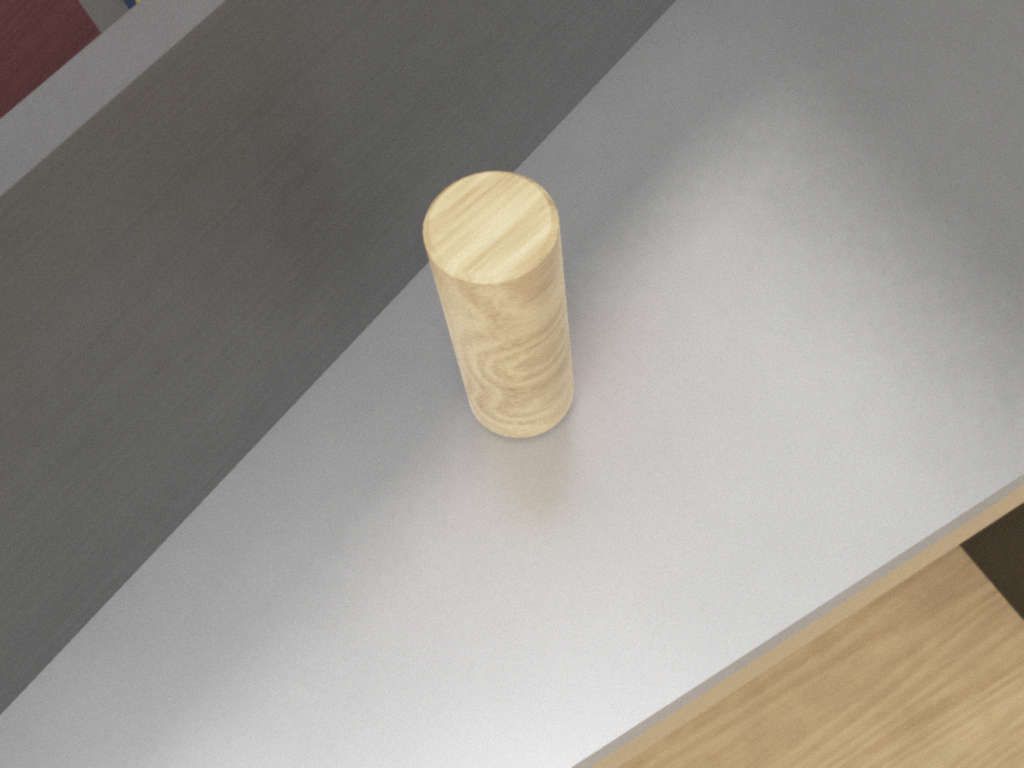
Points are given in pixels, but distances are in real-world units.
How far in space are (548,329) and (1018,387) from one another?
126 millimetres

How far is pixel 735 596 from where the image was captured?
10.42 inches

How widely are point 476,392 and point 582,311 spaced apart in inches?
1.89

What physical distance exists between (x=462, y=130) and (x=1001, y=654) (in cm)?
93.2

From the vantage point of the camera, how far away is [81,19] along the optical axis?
239 millimetres

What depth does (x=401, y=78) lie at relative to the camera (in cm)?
25.8

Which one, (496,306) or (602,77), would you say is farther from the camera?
(602,77)

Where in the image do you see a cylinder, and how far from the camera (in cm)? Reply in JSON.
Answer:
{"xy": [504, 299], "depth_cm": 22.7}

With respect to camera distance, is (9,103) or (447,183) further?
(447,183)

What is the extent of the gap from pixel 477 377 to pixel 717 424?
0.217ft

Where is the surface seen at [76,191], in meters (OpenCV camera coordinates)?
(-0.077, -0.034, 0.198)

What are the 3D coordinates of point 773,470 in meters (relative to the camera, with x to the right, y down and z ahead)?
(0.065, 0.022, 0.278)

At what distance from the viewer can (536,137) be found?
12.91 inches

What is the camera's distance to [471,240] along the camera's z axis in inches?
8.86

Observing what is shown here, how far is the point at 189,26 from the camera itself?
0.199m

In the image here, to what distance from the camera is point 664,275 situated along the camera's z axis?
307 millimetres

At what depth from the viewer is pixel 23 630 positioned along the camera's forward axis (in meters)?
0.257

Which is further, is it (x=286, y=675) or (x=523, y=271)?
(x=286, y=675)
